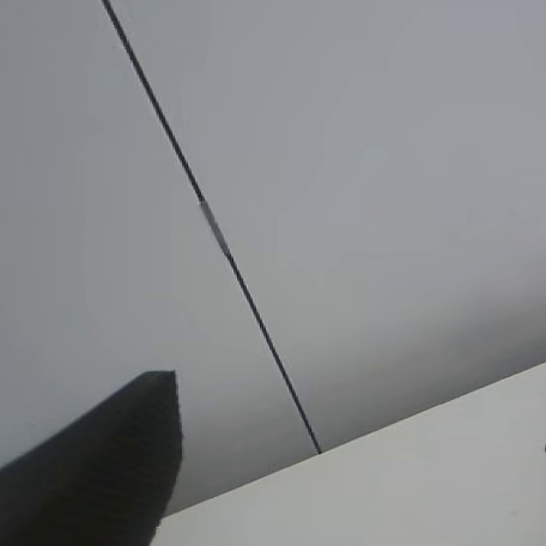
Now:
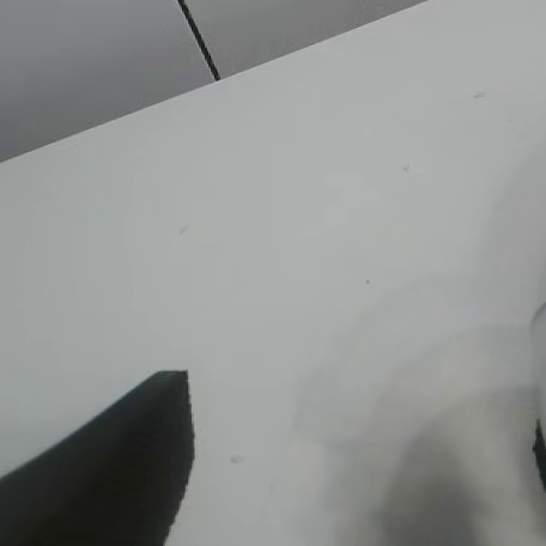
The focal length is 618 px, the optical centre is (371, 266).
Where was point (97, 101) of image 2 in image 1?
[223, 457]
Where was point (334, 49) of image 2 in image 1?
[407, 437]
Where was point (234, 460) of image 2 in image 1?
out of view
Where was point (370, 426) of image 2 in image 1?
out of view
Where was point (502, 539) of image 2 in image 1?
out of view
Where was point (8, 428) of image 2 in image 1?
out of view
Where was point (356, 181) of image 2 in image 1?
out of view
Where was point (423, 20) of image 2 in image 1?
[473, 417]
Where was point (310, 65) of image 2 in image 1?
[390, 452]
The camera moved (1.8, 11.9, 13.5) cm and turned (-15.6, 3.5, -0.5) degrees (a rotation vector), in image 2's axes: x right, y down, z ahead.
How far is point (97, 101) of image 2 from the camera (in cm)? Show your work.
Same point in image 1: (223, 457)
Lens distortion: small
Without the rotation = (223, 457) rotated by (15.6, -3.5, 0.5) degrees = (189, 283)
Parallax in y = 283 - 101 = 182 px
Pixels from centre = 283 - 266 = 17 px
Depth = (focal length * move down - pixels from centre * move ahead) / parallax = (618 * 11.9 - 17 * 13.5) / 182 = (7354.2 - 229.5) / 182 = 7124.7 / 182 = 39.1 cm
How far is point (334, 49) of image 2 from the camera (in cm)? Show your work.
Same point in image 1: (407, 437)
Lens distortion: small
Without the rotation = (407, 437) rotated by (15.6, -3.5, 0.5) degrees = (368, 265)
Parallax in y = 265 - 49 = 216 px
Pixels from centre = 265 - 266 = -1 px
Depth = (focal length * move down - pixels from centre * move ahead) / parallax = (618 * 11.9 - (-1) * 13.5) / 216 = (7354.2 - (-13.5)) / 216 = 7367.7 / 216 = 34.1 cm
